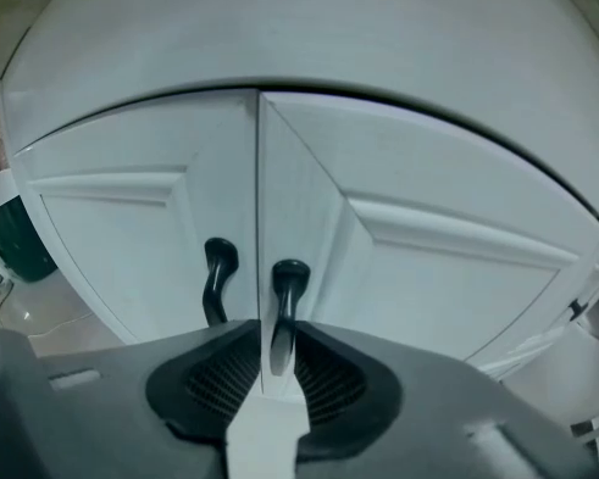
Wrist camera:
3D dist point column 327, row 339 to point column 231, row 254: 6.9 centimeters.
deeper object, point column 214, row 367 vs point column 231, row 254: Point column 231, row 254.
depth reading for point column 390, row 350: 7.1 centimeters.
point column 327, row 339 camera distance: 8.5 centimeters.
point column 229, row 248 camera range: 10.1 centimeters.
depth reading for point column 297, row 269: 10.6 centimeters.
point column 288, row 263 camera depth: 10.5 centimeters.
